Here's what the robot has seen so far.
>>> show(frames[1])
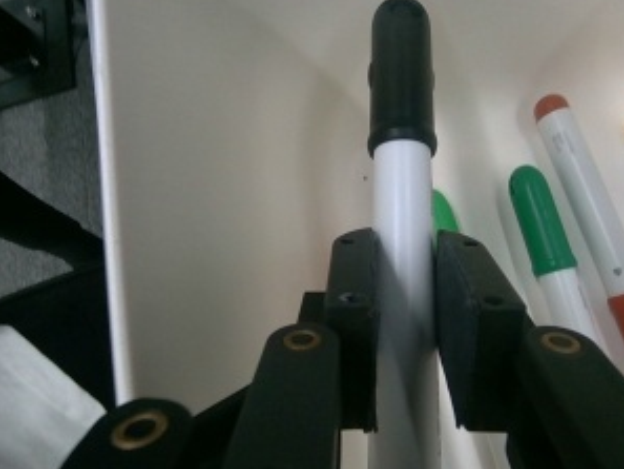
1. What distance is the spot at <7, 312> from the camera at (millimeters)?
Looks like 435mm.
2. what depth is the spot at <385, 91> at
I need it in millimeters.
About 114mm.
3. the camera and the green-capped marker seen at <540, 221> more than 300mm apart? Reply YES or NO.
NO
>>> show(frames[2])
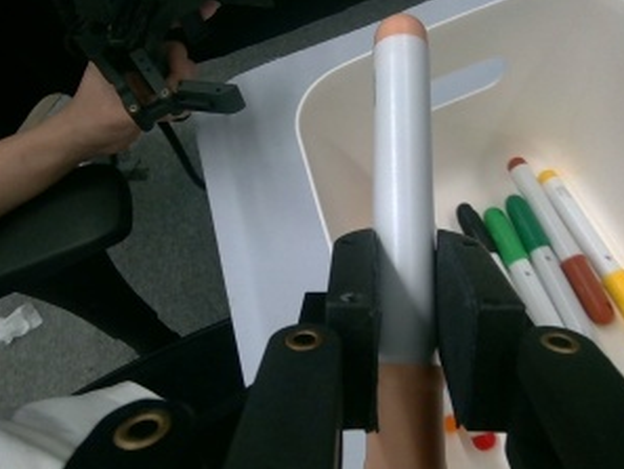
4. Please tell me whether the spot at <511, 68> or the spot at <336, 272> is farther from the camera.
The spot at <511, 68>, by depth.
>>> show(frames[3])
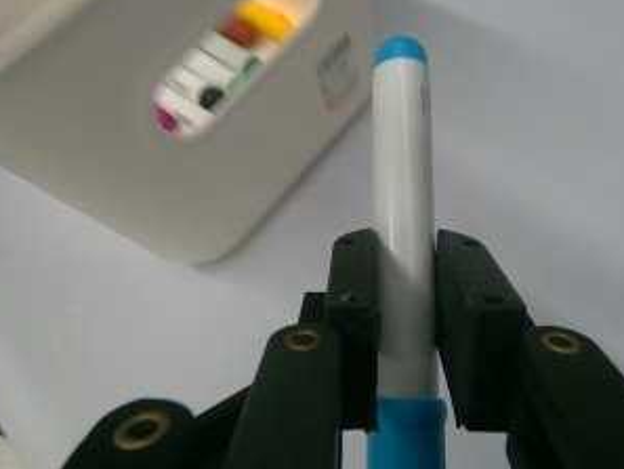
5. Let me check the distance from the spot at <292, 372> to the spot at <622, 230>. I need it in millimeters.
200mm or so.
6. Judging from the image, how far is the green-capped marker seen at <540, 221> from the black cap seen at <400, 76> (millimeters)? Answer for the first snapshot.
Around 99mm.
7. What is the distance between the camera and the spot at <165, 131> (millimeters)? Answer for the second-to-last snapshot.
It's 490mm away.
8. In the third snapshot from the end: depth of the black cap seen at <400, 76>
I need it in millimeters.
I'd estimate 114mm.
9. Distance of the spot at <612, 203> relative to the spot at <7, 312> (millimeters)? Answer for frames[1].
Around 478mm.
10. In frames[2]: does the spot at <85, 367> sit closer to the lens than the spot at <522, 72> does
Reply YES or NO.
NO
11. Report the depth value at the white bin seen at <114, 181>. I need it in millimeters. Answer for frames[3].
It's about 168mm away.
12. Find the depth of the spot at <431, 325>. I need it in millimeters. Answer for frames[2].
The depth is 96mm.
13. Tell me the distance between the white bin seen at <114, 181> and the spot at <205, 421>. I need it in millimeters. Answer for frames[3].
126mm
